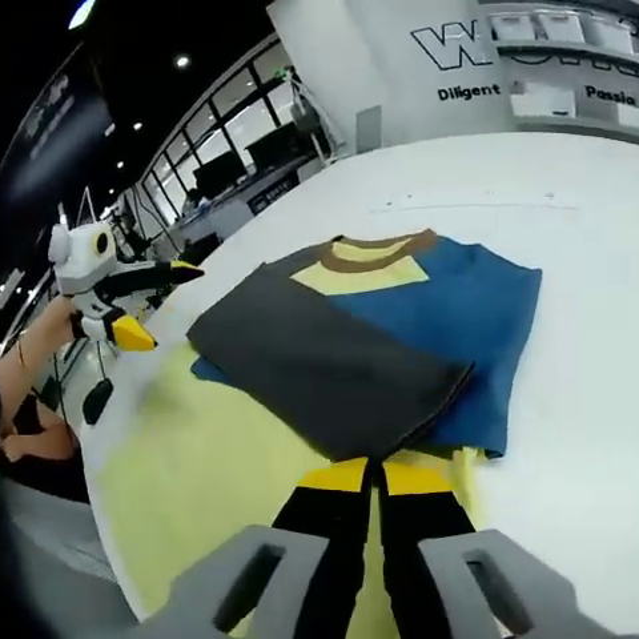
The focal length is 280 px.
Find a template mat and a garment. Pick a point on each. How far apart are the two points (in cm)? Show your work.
Template mat: pixel (192, 466), depth ≈ 16.7 cm
Garment: pixel (378, 348), depth ≈ 18.0 cm
Difference in the image plane ≈ 16.9 cm
Depth difference = 18.0 - 16.7 = 1.3 cm
Total distance = √(difference in the image plane² + depth difference²) = √(16.9² + 1.3²) = 16.9 cm
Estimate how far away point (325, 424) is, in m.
0.156
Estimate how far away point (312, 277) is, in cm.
28.5
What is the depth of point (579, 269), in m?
0.174
